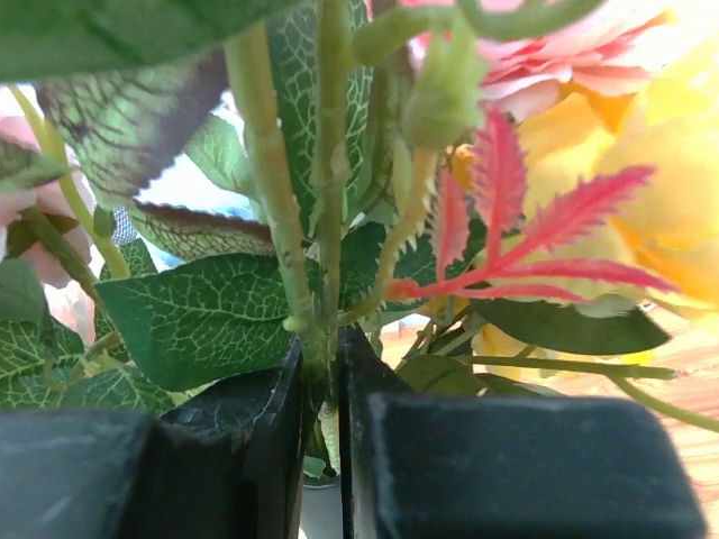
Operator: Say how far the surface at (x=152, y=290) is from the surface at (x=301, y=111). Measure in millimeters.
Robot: 47 millimeters
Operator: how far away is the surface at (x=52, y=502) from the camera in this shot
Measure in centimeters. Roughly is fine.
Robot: 3 centimeters
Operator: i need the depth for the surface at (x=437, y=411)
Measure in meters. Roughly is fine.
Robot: 0.03 meters
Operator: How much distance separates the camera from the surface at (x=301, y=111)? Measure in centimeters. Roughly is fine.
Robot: 10 centimeters
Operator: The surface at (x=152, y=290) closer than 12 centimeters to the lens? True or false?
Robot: True
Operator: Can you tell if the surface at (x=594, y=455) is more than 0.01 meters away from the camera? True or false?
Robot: True
